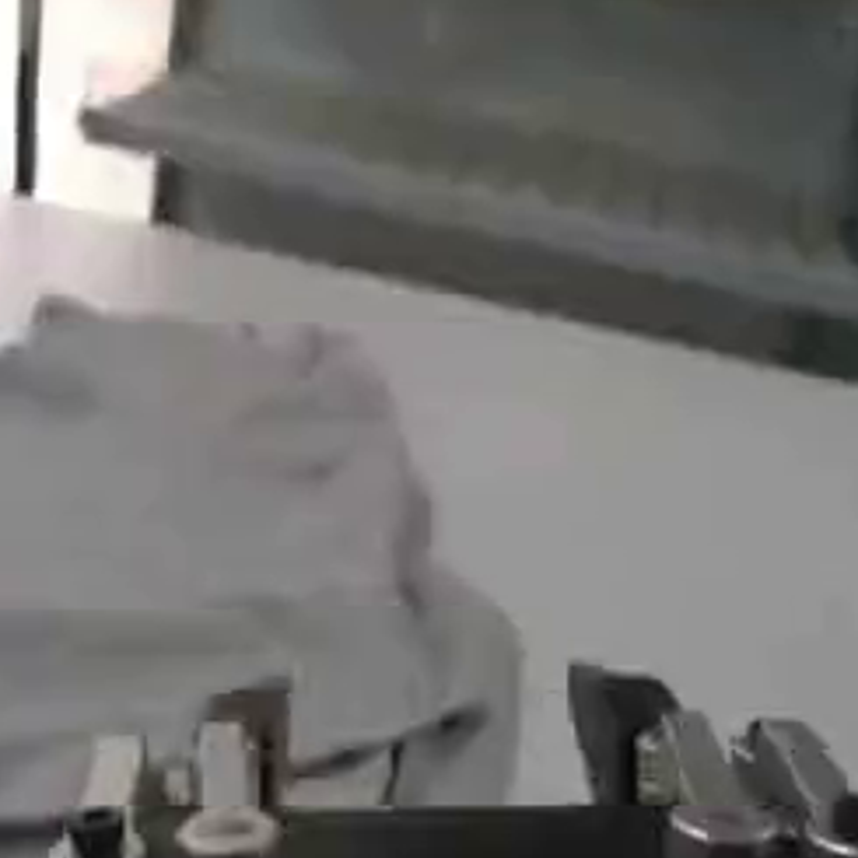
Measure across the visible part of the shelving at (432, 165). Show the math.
True span: about 86.3 cm
Edge pixels: (123, 95), (850, 261)
Span in pixels = sqrt((850 - 123)^2 + (261 - 95)^2) = 746 px
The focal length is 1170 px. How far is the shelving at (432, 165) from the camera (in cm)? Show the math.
Depth = focal length * true span / span in pixels = 1170 * 86.3 / 746 = 135.3 cm
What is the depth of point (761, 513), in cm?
56.3
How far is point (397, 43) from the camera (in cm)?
154.6
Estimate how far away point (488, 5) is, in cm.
150.4
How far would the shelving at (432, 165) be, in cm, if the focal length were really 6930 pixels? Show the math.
Depth = focal length * true span / span in pixels = 6930 * 86.3 / 746 = 801.7 cm
